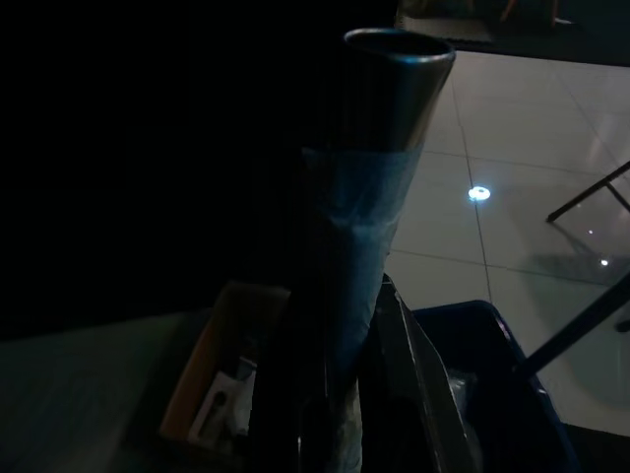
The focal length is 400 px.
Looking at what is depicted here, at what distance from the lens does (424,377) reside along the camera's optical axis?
2.63 inches

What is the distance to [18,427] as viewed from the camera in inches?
29.38

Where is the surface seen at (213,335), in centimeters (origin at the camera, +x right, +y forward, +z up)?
(-18.5, 70.8, -17.4)

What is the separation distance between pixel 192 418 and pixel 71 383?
292 millimetres

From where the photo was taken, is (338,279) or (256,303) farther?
(256,303)

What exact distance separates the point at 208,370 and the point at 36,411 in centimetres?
36.2

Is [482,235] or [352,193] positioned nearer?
[352,193]

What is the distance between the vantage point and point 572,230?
116.0cm

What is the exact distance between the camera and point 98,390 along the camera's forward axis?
2.568 feet

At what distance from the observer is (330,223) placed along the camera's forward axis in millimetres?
64

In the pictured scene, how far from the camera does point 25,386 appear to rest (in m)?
0.784

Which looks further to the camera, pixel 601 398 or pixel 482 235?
pixel 482 235

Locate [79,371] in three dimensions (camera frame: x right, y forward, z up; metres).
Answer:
(-0.484, 0.802, -0.272)

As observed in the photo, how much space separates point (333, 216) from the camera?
6.3 centimetres

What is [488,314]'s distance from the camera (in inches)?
22.69

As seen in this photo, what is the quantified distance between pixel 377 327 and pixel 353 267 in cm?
1.5

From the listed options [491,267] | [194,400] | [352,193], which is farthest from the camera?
[491,267]

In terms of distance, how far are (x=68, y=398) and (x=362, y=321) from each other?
0.910m

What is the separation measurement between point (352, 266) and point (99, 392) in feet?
2.916

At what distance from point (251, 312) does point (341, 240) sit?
29.96 inches

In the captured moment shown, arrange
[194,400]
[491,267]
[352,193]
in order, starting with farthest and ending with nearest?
1. [491,267]
2. [194,400]
3. [352,193]

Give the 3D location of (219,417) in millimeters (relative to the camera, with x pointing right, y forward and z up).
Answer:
(-177, 719, -326)

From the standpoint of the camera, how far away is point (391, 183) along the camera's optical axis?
63mm
